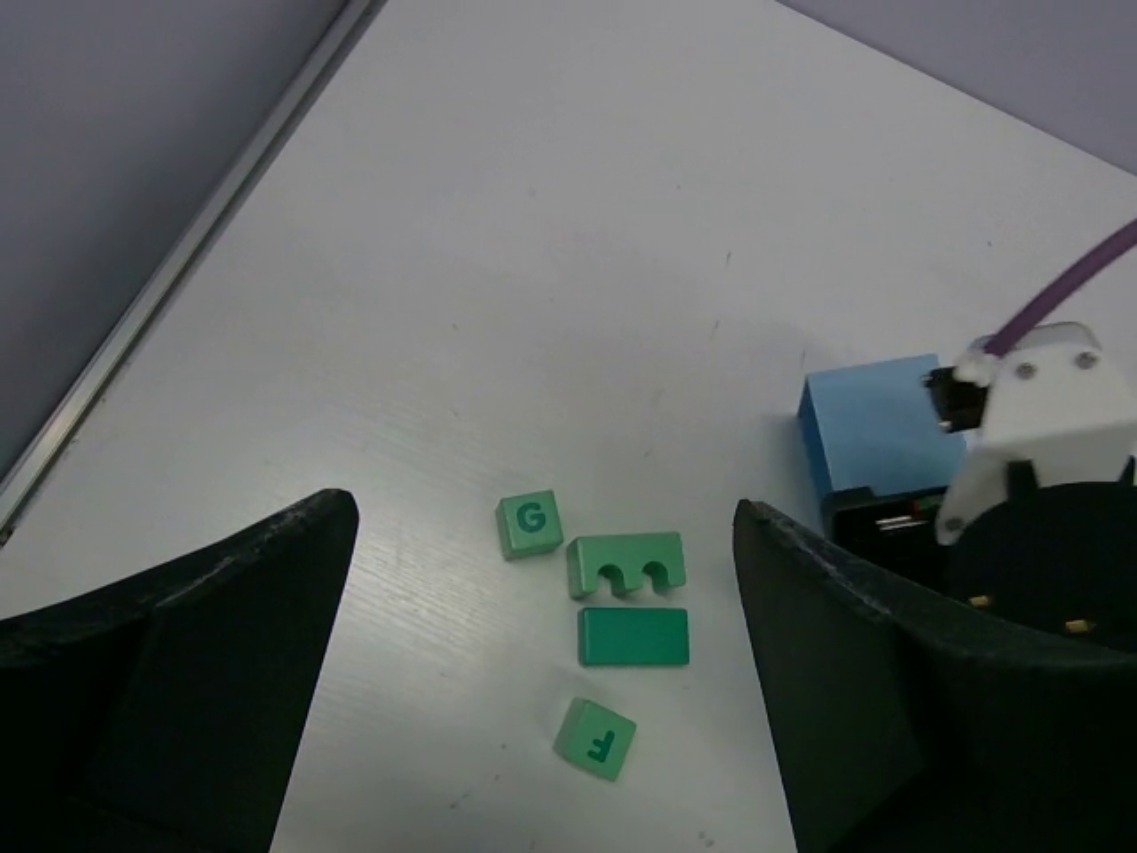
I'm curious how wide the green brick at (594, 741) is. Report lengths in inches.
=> Close to 1.4 inches.
